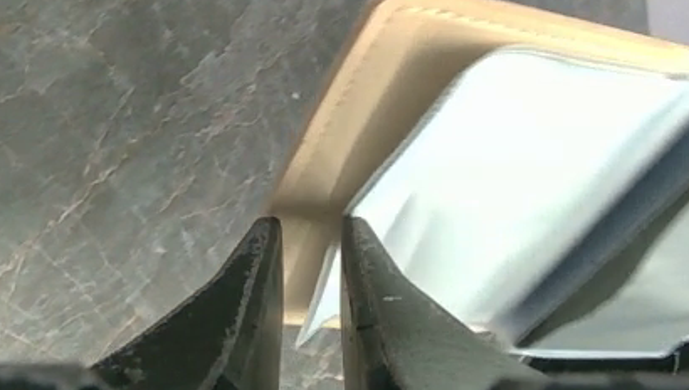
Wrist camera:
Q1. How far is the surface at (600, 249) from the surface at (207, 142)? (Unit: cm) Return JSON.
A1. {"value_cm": 16}

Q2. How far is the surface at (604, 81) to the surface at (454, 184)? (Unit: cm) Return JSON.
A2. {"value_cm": 3}

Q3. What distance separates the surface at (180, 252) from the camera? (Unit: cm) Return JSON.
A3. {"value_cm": 28}

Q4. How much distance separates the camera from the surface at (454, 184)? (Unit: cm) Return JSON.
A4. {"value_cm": 14}

